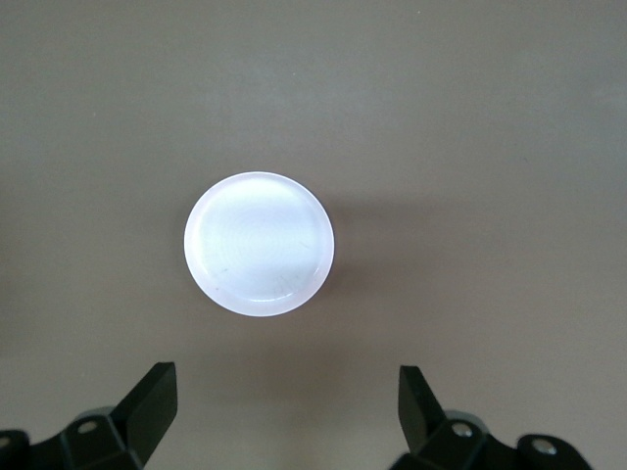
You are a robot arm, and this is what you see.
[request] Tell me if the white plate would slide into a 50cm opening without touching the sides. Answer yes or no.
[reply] Yes
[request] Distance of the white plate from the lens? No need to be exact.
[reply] Approx. 49cm
